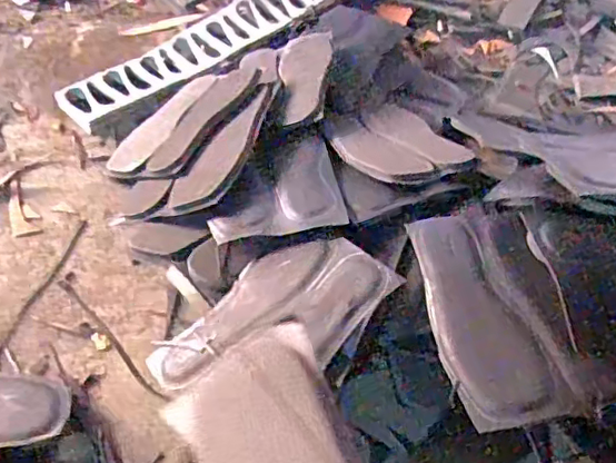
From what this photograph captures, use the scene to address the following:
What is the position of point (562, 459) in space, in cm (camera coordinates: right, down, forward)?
(26.8, 24.0, 69.1)

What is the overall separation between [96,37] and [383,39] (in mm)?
510

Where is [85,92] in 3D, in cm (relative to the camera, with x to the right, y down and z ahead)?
(-34.7, -21.5, 102.2)

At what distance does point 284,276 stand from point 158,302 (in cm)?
17.3

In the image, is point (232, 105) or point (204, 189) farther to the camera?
point (232, 105)

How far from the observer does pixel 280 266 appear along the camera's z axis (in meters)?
0.767

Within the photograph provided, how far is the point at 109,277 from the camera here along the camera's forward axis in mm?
837

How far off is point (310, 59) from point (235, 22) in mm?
180

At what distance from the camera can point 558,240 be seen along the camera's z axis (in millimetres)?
691

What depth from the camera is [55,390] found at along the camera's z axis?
69.1 centimetres

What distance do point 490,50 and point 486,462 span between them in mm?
778

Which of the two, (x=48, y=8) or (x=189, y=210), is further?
(x=48, y=8)

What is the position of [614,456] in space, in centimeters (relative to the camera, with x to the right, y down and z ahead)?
(31.7, 23.3, 67.9)

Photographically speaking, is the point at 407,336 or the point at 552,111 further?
the point at 552,111

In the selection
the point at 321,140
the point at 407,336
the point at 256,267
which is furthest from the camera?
the point at 321,140

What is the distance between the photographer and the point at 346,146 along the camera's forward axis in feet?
2.912

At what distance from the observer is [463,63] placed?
3.781 ft

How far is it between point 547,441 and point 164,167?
1.870ft

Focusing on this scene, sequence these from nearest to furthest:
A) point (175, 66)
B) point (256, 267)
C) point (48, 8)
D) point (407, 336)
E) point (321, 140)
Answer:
point (407, 336) → point (256, 267) → point (321, 140) → point (175, 66) → point (48, 8)

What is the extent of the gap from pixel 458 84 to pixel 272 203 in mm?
486

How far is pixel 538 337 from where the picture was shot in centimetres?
68.7

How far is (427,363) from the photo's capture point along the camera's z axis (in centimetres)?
69.5

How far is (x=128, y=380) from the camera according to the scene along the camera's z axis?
735 mm
